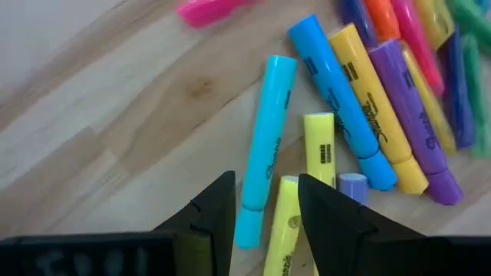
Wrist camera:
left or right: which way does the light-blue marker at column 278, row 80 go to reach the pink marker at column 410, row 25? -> right
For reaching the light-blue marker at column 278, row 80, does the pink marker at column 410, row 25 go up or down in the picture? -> down
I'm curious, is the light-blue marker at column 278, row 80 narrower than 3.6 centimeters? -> yes
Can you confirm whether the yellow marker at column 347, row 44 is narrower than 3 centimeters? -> yes
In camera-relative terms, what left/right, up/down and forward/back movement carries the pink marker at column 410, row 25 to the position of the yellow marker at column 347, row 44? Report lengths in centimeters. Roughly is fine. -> left by 4, down by 2, back by 1
